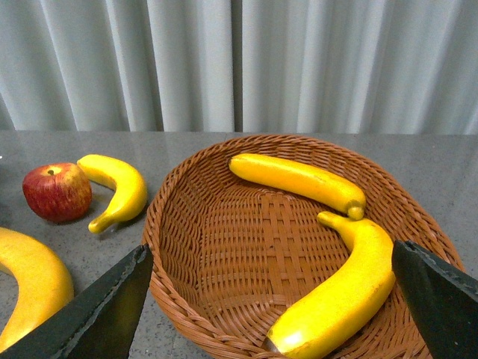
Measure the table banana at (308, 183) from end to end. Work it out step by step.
Actual span ≈ 17.5 cm
Edges: (234, 156), (365, 204)
Span in pixels = √((365 - 234)² + (204 - 156)²) = 140 px
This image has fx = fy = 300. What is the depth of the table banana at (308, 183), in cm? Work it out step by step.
Distance from the camera = focal length · actual span / span in pixels = 300 · 17.5 / 140 = 37.5 cm
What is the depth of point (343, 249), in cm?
30.7
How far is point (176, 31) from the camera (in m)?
0.56
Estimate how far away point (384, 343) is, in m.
0.20
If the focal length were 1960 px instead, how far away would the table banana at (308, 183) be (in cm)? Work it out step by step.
Distance from the camera = focal length · actual span / span in pixels = 1960 · 17.5 / 140 = 245.0 cm
